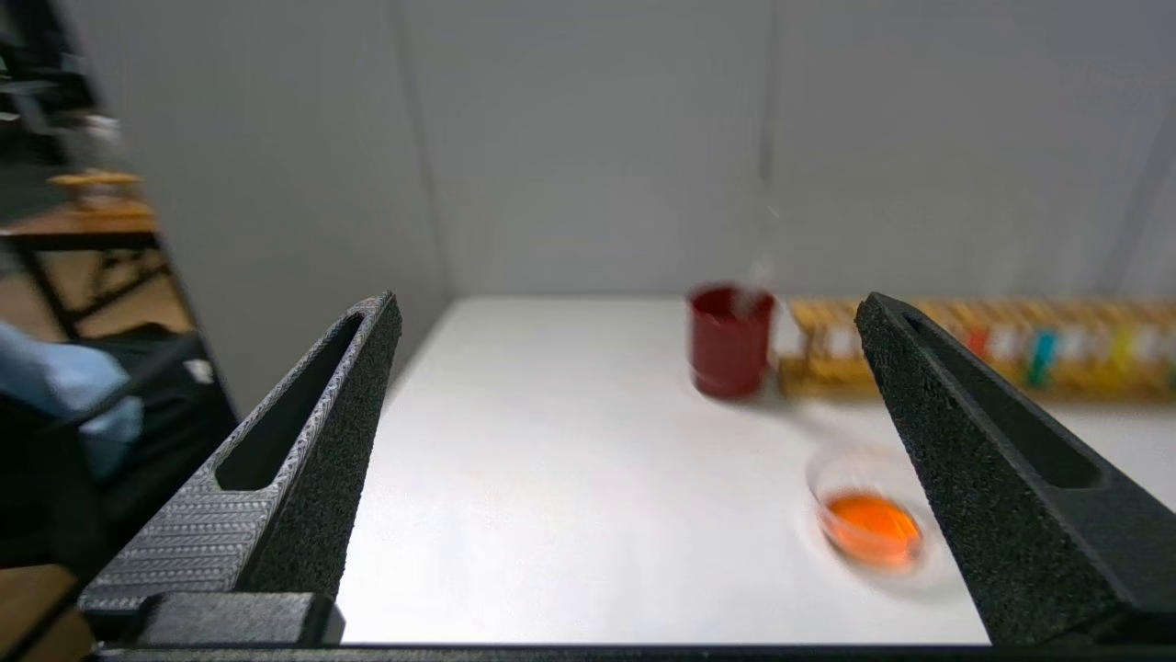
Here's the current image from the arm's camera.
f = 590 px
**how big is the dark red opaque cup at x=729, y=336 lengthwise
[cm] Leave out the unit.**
11.0

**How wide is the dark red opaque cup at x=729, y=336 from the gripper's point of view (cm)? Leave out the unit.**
7.0

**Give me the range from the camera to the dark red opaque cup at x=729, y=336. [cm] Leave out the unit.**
52.7

